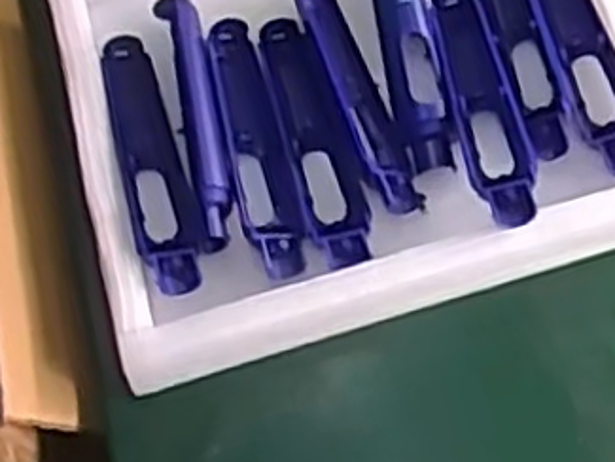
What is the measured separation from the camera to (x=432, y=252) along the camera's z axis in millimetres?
683

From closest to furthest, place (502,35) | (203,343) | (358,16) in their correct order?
(203,343)
(502,35)
(358,16)

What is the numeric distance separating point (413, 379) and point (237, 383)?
10.4cm

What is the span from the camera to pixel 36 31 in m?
0.837

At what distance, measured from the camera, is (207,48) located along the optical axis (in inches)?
30.06

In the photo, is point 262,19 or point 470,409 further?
point 262,19

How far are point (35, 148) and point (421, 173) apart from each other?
269 millimetres

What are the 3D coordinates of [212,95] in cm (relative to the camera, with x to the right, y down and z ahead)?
(-5.9, -8.4, 74.9)

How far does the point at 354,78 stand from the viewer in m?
0.759

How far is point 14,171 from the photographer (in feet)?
2.667

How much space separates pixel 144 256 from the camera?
2.348 ft

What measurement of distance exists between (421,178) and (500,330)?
0.102m

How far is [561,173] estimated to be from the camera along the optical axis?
70.2 centimetres

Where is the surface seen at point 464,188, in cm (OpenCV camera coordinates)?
(9.4, -2.6, 72.0)

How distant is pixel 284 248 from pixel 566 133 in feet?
0.597

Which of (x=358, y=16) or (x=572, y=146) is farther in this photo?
(x=358, y=16)

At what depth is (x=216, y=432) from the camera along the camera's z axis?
27.83 inches

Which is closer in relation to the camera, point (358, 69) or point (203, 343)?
point (203, 343)

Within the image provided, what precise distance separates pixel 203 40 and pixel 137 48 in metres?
0.048

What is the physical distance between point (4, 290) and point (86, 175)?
4.07 inches

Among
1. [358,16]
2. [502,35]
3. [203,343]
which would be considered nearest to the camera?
[203,343]

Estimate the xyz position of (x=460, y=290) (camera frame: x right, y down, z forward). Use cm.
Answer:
(9.0, 3.5, 70.5)

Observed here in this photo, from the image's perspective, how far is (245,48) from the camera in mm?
776
